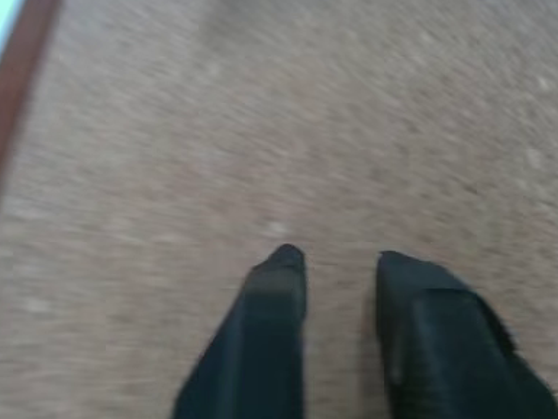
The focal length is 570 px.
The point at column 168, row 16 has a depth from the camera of 8.0 inches.
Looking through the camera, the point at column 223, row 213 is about 5.5 inches away.
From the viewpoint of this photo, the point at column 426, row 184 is 5.2 inches away.
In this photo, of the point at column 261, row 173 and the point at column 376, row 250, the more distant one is the point at column 261, row 173.
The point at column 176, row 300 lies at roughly 5.0 inches from the camera.
